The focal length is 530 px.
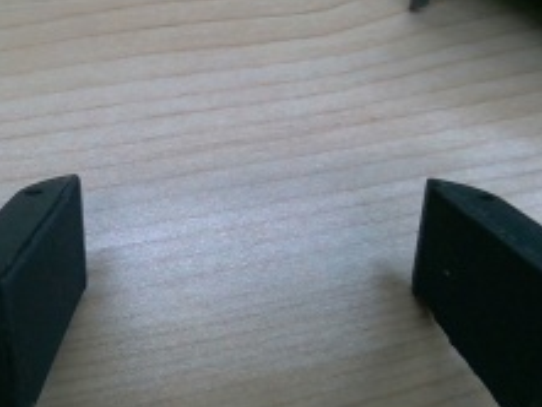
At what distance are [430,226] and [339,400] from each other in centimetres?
3.7

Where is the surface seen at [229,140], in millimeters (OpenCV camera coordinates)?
(-10, -15, 125)

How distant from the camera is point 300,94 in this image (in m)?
0.134

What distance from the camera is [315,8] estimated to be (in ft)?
0.485

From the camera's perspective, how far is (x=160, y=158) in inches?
4.74

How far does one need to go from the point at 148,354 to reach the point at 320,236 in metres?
0.043

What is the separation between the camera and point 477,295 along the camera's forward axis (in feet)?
0.270

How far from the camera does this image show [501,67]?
0.480ft

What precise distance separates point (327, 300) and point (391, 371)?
0.057 ft

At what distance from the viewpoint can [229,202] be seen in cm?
11.8

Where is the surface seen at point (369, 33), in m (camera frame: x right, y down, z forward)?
(0.026, -0.046, 0.146)

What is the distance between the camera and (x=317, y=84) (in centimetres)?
13.6

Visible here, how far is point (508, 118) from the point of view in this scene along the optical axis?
139mm

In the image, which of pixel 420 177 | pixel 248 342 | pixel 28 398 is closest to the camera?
pixel 28 398

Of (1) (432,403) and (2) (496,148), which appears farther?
(2) (496,148)

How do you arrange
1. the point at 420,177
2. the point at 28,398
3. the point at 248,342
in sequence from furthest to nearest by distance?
the point at 420,177 → the point at 248,342 → the point at 28,398

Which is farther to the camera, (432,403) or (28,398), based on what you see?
(432,403)

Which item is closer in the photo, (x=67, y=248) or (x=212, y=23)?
(x=67, y=248)

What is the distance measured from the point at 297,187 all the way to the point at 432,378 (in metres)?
0.047

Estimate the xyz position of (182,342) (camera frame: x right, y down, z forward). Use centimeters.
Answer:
(-1.7, 2.7, 10.3)

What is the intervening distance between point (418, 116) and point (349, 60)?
0.075ft

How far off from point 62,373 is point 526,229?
8.2 cm

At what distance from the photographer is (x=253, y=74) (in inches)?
5.30
